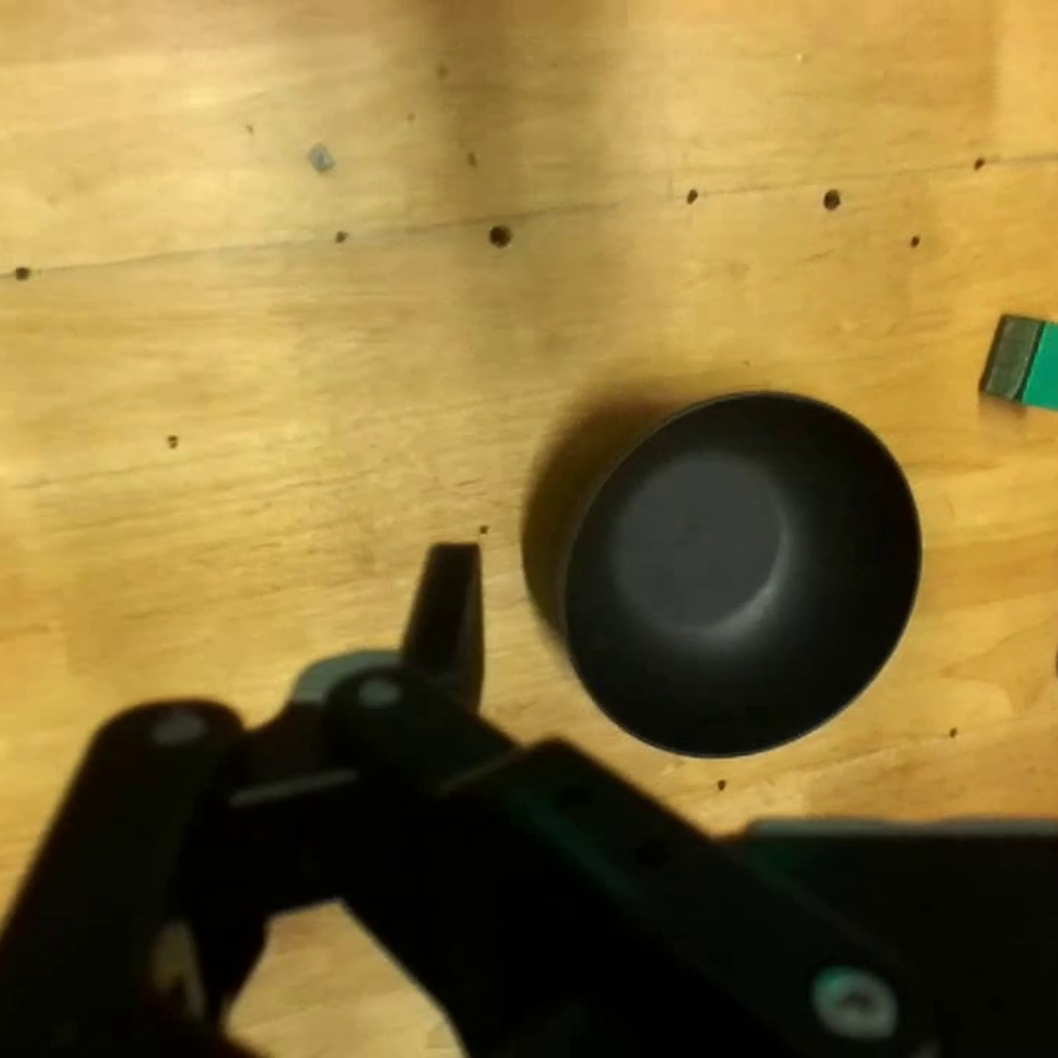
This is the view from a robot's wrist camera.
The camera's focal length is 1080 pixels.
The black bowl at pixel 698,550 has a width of 0.170 meters.
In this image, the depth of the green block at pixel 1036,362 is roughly 0.519 meters.
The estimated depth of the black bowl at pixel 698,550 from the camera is 0.522 meters.
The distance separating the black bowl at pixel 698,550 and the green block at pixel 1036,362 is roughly 0.186 meters.
